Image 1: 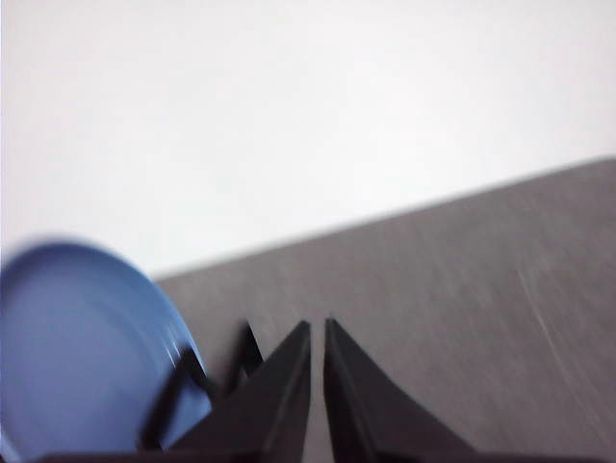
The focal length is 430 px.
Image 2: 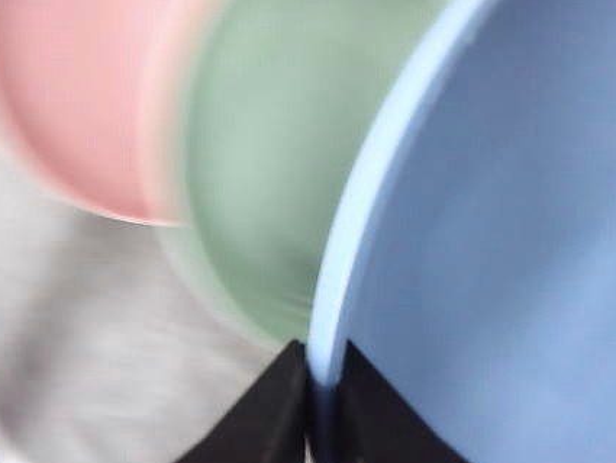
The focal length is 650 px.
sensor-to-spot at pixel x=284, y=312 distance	298mm
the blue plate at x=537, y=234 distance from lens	169mm
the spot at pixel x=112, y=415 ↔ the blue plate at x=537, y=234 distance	379mm
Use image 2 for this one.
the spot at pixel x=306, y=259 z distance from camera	305mm
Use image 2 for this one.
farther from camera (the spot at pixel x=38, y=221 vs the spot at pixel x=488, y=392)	the spot at pixel x=38, y=221
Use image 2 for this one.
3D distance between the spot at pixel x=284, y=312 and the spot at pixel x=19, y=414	323mm
